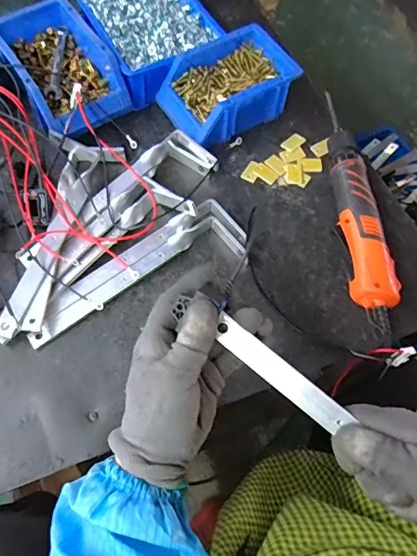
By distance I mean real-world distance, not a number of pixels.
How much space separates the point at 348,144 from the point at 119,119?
29.9cm

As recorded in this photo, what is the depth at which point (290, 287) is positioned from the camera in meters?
0.503

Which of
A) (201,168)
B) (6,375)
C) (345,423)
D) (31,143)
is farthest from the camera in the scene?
(201,168)

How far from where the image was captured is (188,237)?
51.7 centimetres

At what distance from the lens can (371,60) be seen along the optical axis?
6.023 feet

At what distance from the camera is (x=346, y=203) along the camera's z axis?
52.3 centimetres

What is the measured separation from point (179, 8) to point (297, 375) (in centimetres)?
53.8

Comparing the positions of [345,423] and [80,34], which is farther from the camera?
[80,34]

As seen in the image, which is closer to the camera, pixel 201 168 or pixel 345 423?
pixel 345 423

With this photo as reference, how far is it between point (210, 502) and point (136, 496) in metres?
0.879

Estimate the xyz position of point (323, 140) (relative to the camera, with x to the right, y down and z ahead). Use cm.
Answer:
(14.6, -17.3, 58.5)

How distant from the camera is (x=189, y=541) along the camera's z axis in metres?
0.287

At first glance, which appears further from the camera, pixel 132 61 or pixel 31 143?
pixel 132 61

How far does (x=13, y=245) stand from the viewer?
1.711 feet

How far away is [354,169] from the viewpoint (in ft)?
1.750

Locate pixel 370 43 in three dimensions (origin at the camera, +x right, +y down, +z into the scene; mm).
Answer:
(647, -940, 1882)

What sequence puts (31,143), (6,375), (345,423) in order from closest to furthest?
(345,423) < (6,375) < (31,143)

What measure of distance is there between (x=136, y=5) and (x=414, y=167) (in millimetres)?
862

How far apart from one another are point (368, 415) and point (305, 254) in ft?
0.753

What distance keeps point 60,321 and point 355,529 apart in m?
0.389

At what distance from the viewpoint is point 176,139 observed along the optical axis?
0.560 metres

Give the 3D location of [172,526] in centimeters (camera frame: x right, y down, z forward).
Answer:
(-2.3, 16.4, 28.7)

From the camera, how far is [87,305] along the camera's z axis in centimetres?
47.1
